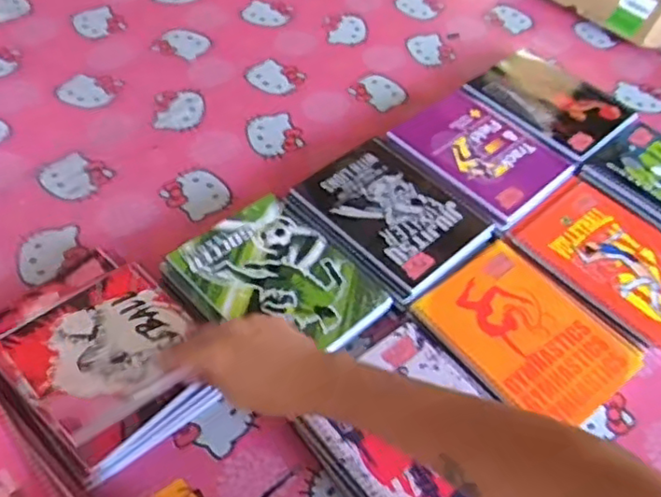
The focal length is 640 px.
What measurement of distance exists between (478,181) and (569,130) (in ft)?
0.612

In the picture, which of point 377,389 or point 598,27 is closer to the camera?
point 377,389

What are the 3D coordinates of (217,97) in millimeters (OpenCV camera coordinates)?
(-160, -215, 913)

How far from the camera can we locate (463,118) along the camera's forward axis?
872mm

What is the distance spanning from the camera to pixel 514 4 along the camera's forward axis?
1.139m

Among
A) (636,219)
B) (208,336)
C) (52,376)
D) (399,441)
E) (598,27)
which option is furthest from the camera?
(598,27)

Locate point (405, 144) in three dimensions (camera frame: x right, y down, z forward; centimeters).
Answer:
(9.7, -13.4, 82.2)

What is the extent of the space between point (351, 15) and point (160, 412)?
748mm

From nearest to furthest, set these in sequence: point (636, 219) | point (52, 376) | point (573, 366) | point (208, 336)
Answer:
point (208, 336) < point (52, 376) < point (573, 366) < point (636, 219)

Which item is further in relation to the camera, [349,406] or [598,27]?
[598,27]

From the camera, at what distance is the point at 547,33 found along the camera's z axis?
1099mm

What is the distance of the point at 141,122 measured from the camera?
34.47 inches

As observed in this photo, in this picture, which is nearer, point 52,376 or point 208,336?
point 208,336

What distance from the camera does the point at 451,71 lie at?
0.994 metres

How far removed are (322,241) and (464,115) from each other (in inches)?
11.91

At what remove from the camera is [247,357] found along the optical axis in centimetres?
50.4

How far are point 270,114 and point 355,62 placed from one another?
193 millimetres

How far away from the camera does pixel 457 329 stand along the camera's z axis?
66.2cm

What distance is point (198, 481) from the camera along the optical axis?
1.911 ft

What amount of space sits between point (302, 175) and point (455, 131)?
21.5 centimetres

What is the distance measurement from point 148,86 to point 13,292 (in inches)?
14.66

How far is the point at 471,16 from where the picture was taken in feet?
3.613

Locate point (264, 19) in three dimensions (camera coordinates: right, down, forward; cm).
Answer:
(-10.7, -37.6, 105.1)
